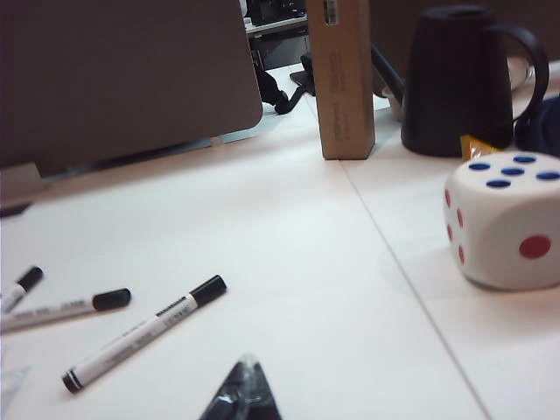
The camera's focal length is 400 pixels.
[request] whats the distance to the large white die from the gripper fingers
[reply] 23.8 centimetres
